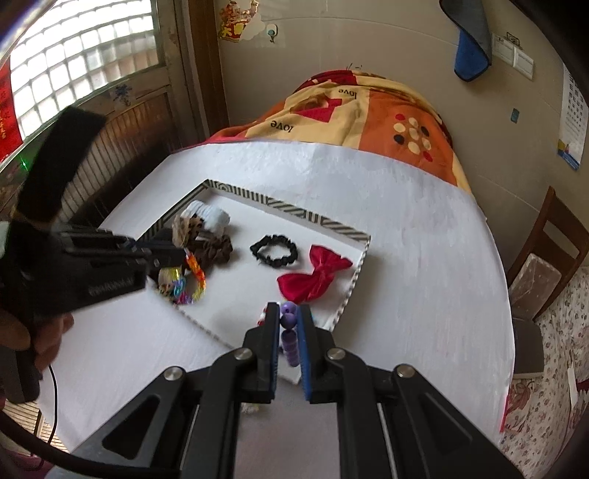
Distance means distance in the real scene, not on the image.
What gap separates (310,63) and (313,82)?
0.086 metres

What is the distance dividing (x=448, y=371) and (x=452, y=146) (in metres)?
0.640

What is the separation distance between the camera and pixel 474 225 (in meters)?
0.326

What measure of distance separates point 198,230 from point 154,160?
47.9 centimetres

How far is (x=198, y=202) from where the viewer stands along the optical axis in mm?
364

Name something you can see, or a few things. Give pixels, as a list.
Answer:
- wooden chair (544,265)
- purple bead bracelet (289,327)

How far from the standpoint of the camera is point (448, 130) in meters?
0.474

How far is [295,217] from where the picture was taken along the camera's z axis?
369 mm

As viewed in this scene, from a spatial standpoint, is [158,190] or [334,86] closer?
[158,190]

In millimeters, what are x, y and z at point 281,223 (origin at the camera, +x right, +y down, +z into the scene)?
(-6, -47, 377)

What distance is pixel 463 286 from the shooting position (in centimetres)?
28.4

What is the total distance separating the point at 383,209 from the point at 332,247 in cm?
12.3

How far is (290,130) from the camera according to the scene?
0.462 m

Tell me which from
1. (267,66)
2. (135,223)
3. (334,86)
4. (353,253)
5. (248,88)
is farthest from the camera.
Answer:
(248,88)

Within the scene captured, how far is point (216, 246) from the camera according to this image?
1.070ft

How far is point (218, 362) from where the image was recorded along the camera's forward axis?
2.83 inches

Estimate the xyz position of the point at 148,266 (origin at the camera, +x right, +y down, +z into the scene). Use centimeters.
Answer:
(-9.1, 1.0, 13.1)

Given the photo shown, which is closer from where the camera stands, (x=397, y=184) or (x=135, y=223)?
(x=397, y=184)
